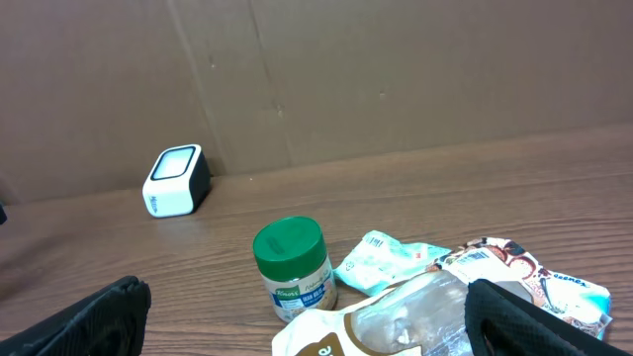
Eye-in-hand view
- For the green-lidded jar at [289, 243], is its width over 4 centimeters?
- yes
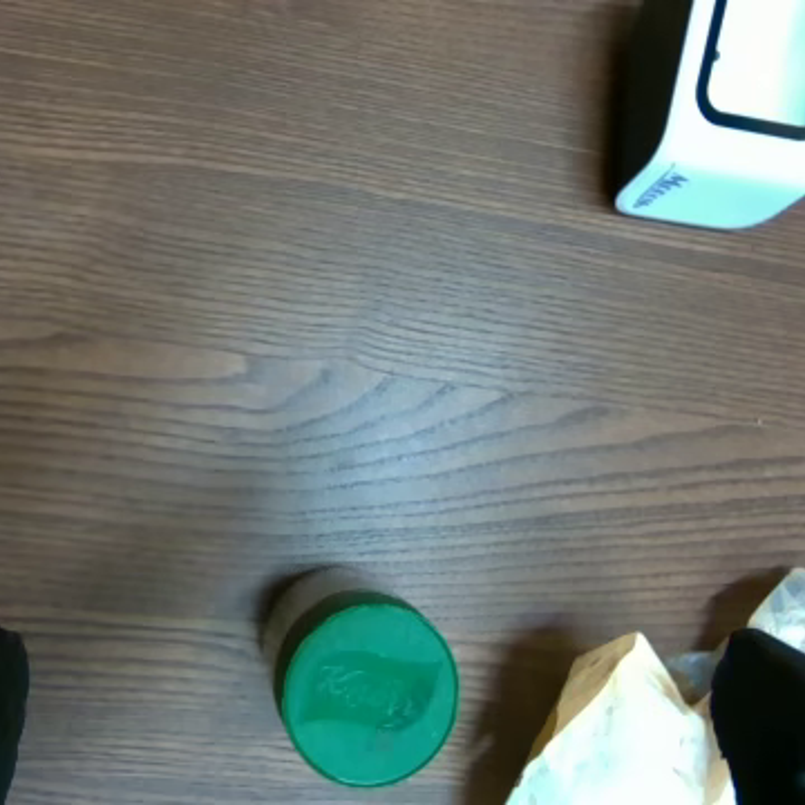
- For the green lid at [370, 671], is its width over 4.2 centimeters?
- yes
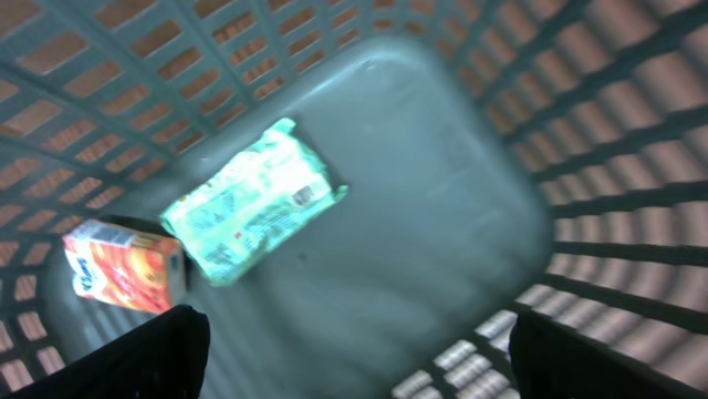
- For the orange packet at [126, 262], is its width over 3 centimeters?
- yes
